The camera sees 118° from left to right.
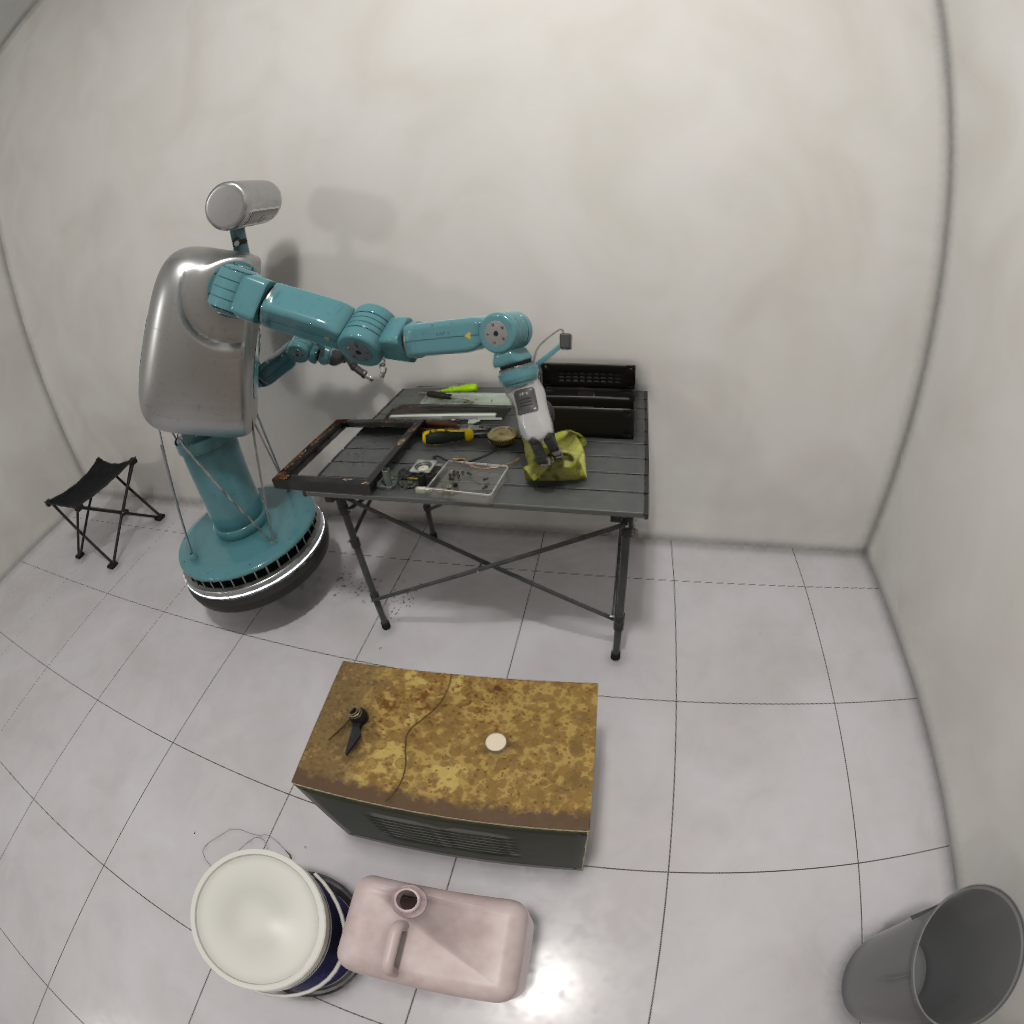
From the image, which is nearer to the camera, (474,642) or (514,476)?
(514,476)

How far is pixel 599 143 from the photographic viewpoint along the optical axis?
0.881m

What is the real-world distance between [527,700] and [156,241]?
1.799 meters

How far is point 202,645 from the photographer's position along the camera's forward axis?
126.1 centimetres

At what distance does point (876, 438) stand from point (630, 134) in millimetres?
1010

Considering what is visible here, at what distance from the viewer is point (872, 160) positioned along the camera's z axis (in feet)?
2.342

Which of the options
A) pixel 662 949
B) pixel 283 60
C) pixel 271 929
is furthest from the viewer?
pixel 283 60

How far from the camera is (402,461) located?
40.04 inches

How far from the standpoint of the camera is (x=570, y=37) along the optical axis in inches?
28.79

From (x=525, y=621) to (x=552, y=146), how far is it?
117.0cm

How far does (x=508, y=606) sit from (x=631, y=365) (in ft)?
2.323

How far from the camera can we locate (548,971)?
59.0cm

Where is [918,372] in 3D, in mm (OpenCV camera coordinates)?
(1072, -368, 967)

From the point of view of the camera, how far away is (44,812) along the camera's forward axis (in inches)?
29.05

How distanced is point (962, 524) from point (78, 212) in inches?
118.05

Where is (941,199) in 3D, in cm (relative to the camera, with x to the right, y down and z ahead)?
(102.3, -74.4, 69.5)

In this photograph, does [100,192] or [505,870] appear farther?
[100,192]

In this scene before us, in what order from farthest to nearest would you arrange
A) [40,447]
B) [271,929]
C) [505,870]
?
[40,447] → [505,870] → [271,929]

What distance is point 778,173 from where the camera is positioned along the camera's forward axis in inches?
32.05

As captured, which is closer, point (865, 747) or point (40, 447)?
point (865, 747)

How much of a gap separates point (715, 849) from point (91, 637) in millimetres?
1968

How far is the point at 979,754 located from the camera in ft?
1.945

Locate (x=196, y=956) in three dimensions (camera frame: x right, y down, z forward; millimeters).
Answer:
(-626, 883, 556)
